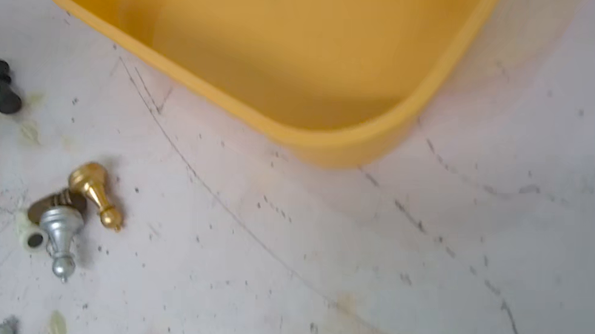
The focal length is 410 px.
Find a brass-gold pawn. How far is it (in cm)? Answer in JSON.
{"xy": [89, 177], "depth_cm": 25.2}
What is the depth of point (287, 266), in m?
0.219
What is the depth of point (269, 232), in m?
0.227
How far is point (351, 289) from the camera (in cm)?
20.6
